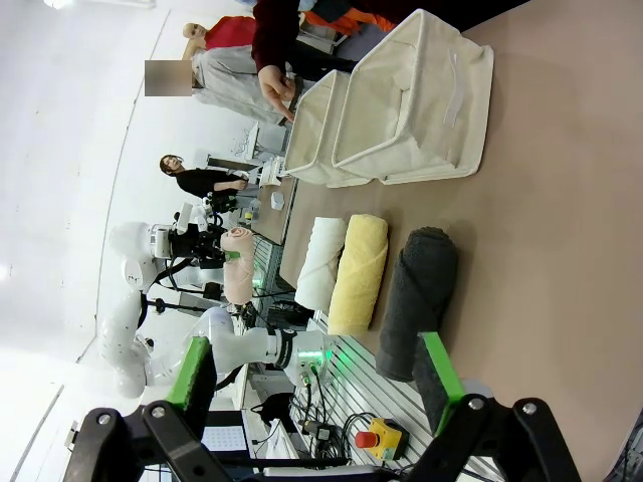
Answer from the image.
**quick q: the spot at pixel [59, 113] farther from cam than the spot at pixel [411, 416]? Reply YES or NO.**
YES

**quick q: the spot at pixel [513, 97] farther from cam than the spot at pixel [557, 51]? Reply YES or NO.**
YES

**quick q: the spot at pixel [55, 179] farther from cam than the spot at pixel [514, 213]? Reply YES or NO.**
YES

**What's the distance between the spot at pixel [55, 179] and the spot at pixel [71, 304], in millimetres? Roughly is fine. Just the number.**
1709

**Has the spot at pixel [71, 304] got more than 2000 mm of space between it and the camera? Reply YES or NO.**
YES

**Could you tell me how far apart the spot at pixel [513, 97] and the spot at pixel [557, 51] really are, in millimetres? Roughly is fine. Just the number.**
94

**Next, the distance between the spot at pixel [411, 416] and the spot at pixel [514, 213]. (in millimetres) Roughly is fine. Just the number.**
503

